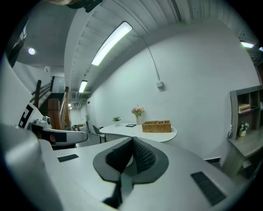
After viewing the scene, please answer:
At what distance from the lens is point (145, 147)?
0.08m

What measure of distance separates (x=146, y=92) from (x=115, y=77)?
3.624 feet

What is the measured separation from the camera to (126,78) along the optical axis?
140.9 cm

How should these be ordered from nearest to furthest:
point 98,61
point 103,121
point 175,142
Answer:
point 175,142 → point 98,61 → point 103,121

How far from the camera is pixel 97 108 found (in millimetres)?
2672

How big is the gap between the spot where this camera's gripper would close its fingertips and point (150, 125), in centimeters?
58.8

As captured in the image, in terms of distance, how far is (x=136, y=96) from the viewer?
1.24 meters

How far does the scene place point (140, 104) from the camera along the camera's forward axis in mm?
1179

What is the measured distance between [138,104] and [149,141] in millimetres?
1123

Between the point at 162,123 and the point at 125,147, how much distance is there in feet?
2.31

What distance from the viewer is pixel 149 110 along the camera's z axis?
1.07 meters

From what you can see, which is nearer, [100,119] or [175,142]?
[175,142]

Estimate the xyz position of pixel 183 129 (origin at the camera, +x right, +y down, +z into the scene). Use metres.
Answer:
(0.725, 0.332, 0.723)

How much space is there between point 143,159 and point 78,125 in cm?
593.7

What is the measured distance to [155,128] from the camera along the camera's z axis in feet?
2.00

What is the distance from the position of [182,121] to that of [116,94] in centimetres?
158.4

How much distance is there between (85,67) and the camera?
1712 mm

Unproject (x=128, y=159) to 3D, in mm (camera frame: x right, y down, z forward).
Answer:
(-8, 92, 89)

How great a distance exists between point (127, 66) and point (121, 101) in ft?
2.95

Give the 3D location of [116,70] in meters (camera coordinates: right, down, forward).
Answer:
(-0.473, -1.067, 1.670)

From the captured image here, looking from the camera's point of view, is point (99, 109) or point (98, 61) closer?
point (98, 61)

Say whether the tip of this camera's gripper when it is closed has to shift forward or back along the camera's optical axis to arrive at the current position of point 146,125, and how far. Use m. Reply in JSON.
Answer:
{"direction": "forward", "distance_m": 0.559}

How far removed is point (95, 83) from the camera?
9.654 ft

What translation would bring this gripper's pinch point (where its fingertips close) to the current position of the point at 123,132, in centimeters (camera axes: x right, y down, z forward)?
(-11.9, 28.8, 66.0)

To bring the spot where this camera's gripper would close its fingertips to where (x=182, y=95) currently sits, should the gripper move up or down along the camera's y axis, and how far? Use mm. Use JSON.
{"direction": "up", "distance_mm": 204}

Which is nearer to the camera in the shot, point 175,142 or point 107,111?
point 175,142

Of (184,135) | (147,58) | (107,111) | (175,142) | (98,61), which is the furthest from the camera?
(107,111)
